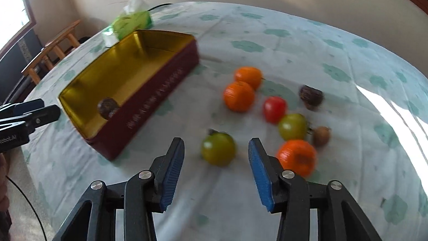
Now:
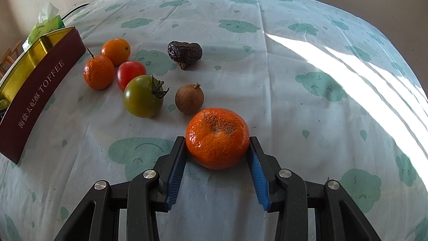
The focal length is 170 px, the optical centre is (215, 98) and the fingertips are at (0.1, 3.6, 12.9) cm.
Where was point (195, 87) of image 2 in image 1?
[327, 130]
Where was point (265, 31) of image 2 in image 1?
[355, 82]
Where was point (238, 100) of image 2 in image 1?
[344, 141]
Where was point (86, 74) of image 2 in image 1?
[228, 96]
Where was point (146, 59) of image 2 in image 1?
[276, 91]
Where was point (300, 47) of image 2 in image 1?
[376, 101]
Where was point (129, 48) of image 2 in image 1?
[263, 79]
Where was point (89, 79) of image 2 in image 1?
[234, 103]
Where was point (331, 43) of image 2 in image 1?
[394, 98]
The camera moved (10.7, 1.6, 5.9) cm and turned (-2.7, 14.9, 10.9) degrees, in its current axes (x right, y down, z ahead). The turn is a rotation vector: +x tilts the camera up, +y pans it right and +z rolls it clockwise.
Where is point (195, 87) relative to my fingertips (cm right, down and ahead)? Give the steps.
In image 1: (327, 130)
Lens distortion: too large to triangulate
Depth ≈ 13.8 cm
Right of the camera = (x − centre x) × depth / focal length = (195 − 215) × 13.8 / 170 = -1.6 cm
Down from the camera = (y − centre y) × depth / focal length = (87 − 98) × 13.8 / 170 = -0.9 cm
From the fingertips = (right, down, depth) − fingertips = (-1.6, -0.9, 13.8) − (0.1, 3.6, 12.9) = (-1.7, -4.5, 0.9) cm
Between the fingers? no
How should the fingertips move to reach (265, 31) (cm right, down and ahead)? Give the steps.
In image 1: (355, 82)
Lens distortion: too large to triangulate
Depth ≈ 24.0 cm
Right of the camera ≈ 7.8 cm
Down from the camera ≈ -10.3 cm
From the fingertips = (right, down, depth) − fingertips = (7.8, -10.3, 24.0) − (0.1, 3.6, 12.9) = (7.7, -13.9, 11.1) cm
Between the fingers? no
